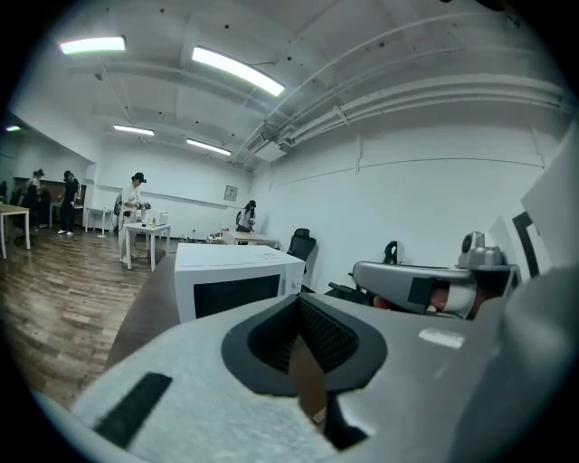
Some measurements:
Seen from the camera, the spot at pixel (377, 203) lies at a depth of 5 ft.
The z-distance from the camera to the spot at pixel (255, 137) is 10 ft.
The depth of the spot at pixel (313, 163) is 8 ft.
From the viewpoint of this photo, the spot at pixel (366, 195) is 6 ft away.
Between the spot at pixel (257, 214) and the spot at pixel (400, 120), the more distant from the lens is the spot at pixel (257, 214).
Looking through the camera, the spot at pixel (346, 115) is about 5 ft away.
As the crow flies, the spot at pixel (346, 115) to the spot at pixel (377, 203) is 4 ft.
